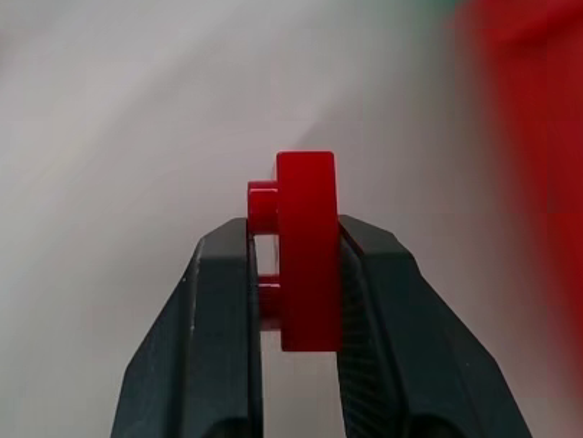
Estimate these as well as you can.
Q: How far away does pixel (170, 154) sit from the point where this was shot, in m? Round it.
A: 0.13 meters.
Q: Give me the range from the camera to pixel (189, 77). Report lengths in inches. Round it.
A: 6 inches.
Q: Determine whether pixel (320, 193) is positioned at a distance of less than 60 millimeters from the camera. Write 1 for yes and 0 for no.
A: 0
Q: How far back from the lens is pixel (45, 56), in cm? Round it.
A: 14 centimeters.
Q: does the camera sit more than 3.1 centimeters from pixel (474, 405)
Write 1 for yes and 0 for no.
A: 1
